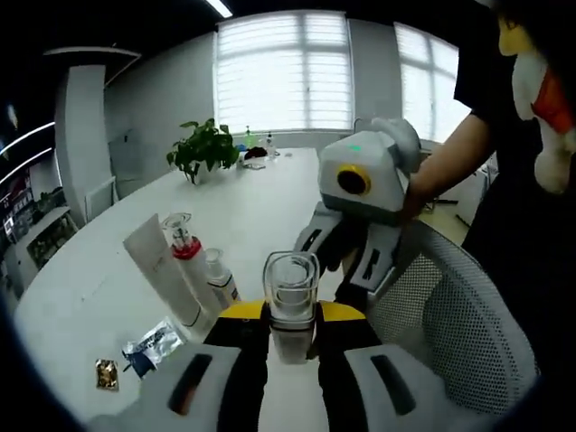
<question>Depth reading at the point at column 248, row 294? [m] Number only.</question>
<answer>0.313</answer>
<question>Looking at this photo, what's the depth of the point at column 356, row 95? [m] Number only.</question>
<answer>1.918</answer>
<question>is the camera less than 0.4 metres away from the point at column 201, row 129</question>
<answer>No</answer>
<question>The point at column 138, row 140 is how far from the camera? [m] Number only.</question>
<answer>2.209</answer>
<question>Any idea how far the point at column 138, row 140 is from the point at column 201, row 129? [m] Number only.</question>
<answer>2.491</answer>
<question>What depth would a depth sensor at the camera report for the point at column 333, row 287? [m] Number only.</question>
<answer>0.316</answer>
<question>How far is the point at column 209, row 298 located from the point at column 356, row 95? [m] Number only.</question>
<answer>2.516</answer>
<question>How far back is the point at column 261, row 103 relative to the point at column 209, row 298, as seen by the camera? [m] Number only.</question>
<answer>1.842</answer>
